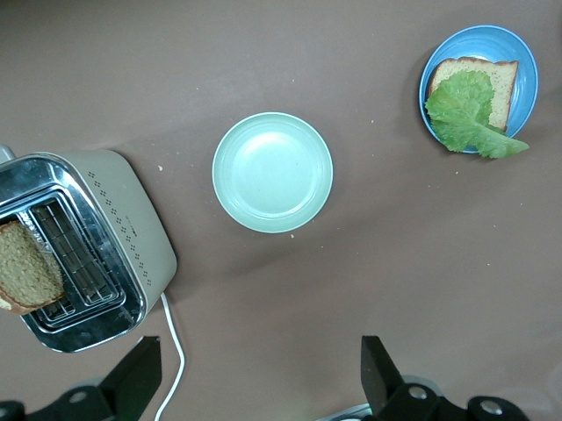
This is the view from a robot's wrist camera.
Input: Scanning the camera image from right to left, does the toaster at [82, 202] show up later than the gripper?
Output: yes
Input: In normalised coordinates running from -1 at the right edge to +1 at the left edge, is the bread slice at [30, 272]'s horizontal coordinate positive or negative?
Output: positive
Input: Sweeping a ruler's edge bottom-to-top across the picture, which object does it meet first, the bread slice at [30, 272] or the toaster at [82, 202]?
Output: the bread slice
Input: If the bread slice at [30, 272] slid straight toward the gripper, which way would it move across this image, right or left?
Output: right
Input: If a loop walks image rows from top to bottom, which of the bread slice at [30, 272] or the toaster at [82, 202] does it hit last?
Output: the bread slice
